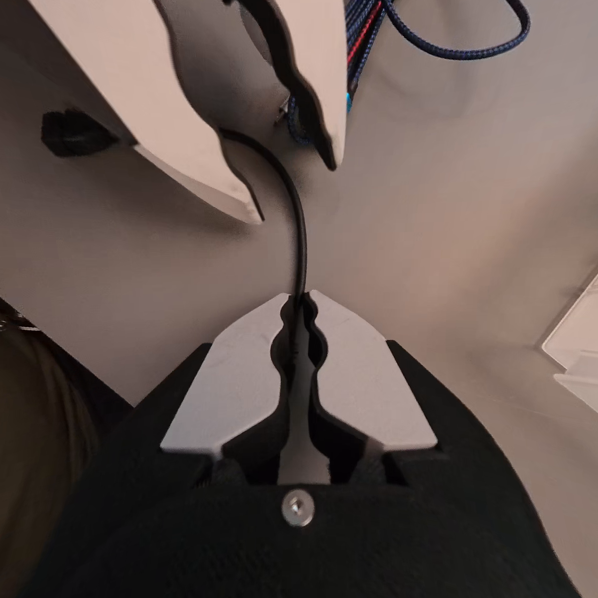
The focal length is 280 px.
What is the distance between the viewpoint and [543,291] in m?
0.149

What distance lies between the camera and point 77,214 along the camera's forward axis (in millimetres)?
152

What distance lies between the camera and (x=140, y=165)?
0.154m

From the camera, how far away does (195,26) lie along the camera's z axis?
16.1 cm

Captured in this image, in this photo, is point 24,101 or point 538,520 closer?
point 538,520

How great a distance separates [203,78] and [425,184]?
13.2cm

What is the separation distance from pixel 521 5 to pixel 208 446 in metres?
0.235

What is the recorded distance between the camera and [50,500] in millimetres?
217

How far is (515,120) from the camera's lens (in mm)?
157

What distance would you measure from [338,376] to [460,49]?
0.636 feet

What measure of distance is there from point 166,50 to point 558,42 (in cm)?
20.8

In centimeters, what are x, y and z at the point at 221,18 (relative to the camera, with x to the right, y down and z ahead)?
(-4.1, -15.1, 16.1)

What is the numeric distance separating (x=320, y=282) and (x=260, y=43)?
117 mm

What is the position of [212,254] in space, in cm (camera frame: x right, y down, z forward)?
(-4.5, -2.3, 15.1)

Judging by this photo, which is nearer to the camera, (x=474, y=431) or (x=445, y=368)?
(x=474, y=431)

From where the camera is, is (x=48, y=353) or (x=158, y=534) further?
(x=48, y=353)

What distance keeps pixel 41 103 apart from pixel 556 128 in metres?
0.278

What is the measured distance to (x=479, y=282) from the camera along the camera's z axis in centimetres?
14.9

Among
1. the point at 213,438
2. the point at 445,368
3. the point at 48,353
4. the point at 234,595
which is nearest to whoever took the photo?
the point at 234,595

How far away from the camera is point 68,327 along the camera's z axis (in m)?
0.147

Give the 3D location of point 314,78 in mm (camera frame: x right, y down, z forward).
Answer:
(6, -76, 102)

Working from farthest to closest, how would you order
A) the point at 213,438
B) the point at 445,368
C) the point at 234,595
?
1. the point at 445,368
2. the point at 213,438
3. the point at 234,595

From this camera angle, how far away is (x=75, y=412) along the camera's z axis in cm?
24.4
